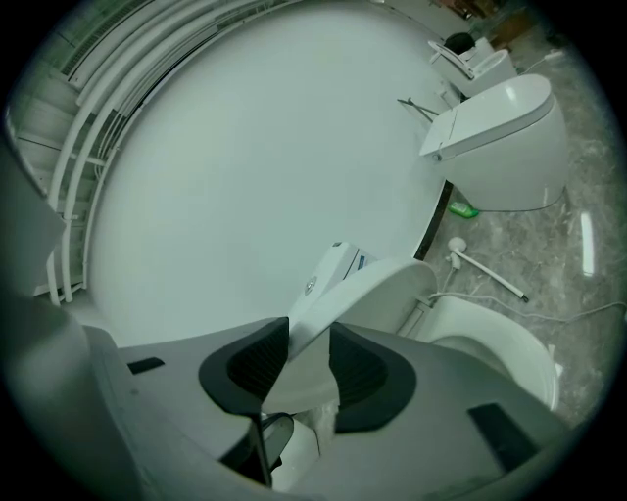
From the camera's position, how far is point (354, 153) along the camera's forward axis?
734 millimetres

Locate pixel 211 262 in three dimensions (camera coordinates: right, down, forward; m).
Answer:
(-0.536, 0.073, 0.721)

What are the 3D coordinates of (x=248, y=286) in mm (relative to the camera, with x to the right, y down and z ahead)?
(-329, 198, 752)

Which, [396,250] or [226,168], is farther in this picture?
[396,250]

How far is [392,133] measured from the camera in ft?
2.426

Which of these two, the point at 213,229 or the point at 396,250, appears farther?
the point at 396,250

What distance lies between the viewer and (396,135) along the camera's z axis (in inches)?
29.23

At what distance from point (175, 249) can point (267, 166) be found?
0.709m

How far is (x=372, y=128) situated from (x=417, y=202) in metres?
0.543

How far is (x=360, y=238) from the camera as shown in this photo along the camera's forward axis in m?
0.785

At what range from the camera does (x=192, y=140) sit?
0.634 m

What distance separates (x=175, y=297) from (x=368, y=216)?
126.8cm

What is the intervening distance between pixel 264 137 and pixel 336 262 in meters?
0.781

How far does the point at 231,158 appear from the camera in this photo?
0.677 meters

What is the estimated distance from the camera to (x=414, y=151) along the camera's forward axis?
765 mm

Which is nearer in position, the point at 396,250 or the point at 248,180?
the point at 248,180

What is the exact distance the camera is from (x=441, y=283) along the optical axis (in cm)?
64.3
